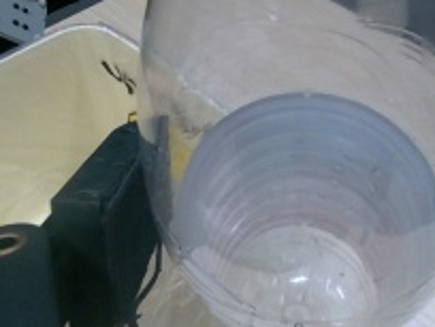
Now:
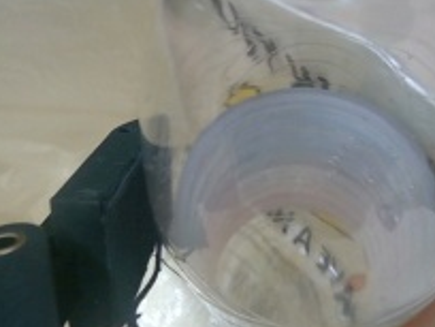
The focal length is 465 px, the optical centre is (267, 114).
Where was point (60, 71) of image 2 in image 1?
[20, 121]
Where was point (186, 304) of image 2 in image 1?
hidden
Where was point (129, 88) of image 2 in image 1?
[63, 129]
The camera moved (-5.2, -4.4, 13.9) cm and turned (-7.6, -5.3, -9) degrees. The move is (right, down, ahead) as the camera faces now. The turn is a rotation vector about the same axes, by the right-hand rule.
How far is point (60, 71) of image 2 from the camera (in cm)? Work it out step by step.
Match in image 1: (20, 121)
Lens distortion: small
With the camera's turn undone = (20, 121) rotated by (7.6, 5.3, 9) degrees = (77, 26)
Shift in y = 26 − 71 = -45 px
Pixels from centre = 26 − 114 = -88 px
Depth = (focal length × move down − pixels from centre × move ahead) ÷ shift = (465 × (-4.4) − (-88) × 13.9) ÷ (-45) = (-2046 − (-1223.2)) ÷ (-45) = -822.8 ÷ (-45) = 18.3 cm
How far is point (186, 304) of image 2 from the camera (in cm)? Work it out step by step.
Match in image 1: hidden, so can't triangulate
Estimated depth ≈ 22.3 cm
